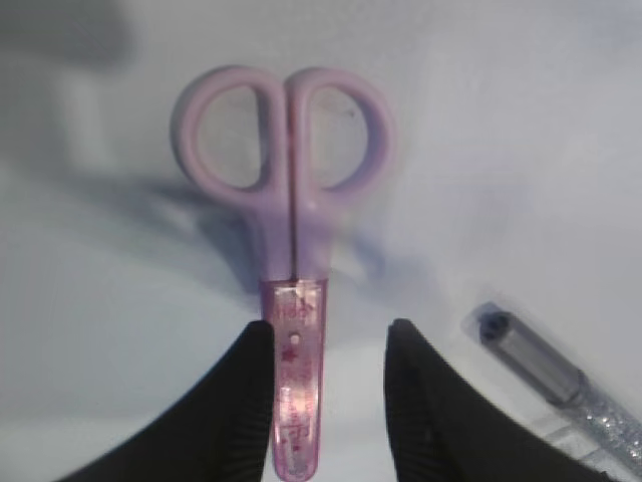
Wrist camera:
to get to the pink scissors at pixel x=291, y=251, which way does the gripper go and how far on each axis
1.1 centimeters to the left, then 1.8 centimeters up, then 2.1 centimeters forward.
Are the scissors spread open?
No, they're closed.
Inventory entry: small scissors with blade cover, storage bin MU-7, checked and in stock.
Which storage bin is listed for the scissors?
Bin MU-7
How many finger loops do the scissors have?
The scissors have two finger loops.
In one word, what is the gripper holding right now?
Nothing
